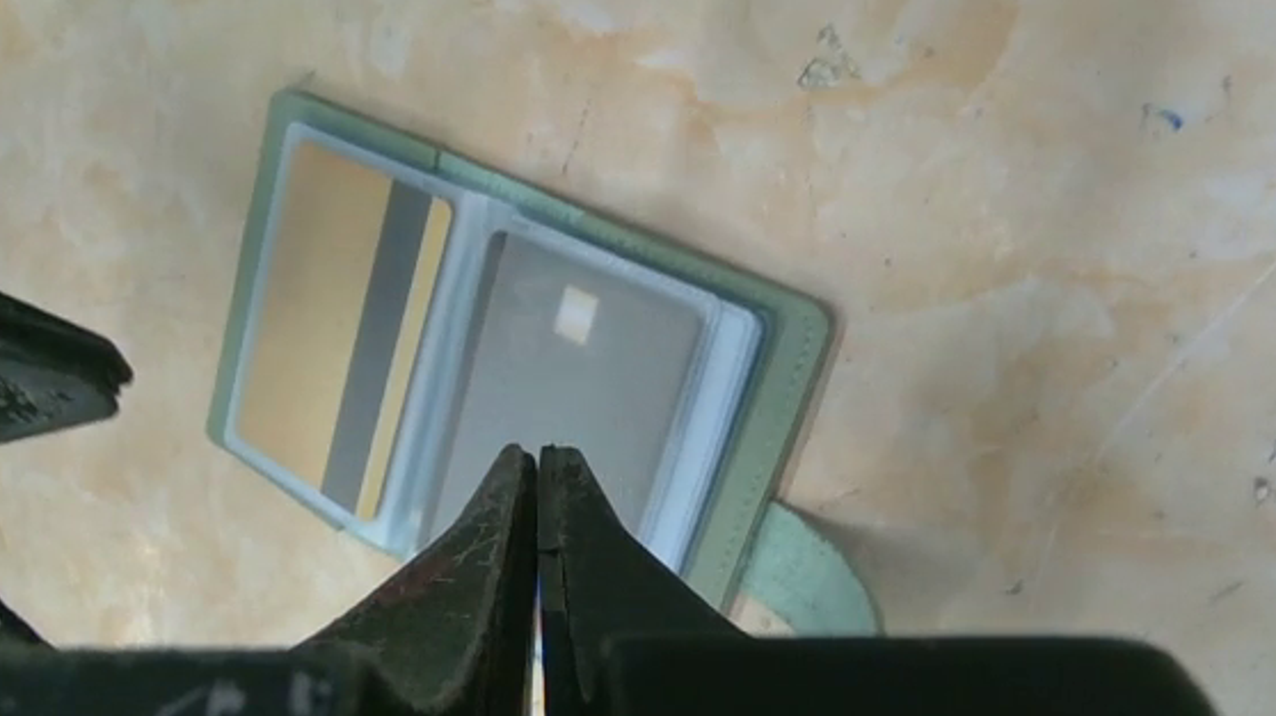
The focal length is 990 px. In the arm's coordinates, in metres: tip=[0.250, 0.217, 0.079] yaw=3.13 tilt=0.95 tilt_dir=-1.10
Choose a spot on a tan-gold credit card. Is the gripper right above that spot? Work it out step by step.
Tan-gold credit card: pixel (357, 239)
Where the gripper would land: (705, 413)
Error right in the image ≈ -0.096 m
Error up in the image ≈ 0.036 m
Image right, in the arm's axes = (cos(yaw), sin(yaw)) = (cos(3.13), sin(3.13)) = (-1.000, 0.012)
Image up, in the arm's axes = (-sin(yaw), cos(yaw)) = (-0.012, -1.000)
Move = error right * image right + error up * image up = -0.096 * (-1.000, 0.012) + 0.036 * (-0.012, -1.000) = (0.096, -0.037) m
Goal = tip + move = (0.250, 0.217) + (0.096, -0.037) = (0.346, 0.180) m
Length of the move = sqrt(0.096^2 + (-0.037)^2) = 0.103 m
Lined up (within 0.02 m)? 0.103 >= 0.02, so no
